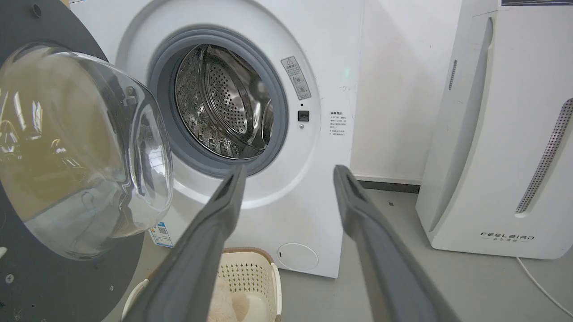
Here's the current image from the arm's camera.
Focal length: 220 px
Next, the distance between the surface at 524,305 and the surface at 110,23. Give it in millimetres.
Roughly 1188 mm
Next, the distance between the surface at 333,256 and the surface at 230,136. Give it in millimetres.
Roughly 606 mm
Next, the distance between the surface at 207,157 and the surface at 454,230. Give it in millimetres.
Roughly 756 mm
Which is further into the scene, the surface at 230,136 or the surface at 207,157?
The surface at 230,136
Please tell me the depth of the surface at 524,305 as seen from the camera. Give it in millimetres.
Roughly 529 mm
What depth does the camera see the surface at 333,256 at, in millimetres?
Roughly 574 mm
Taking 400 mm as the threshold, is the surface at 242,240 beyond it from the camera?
Yes
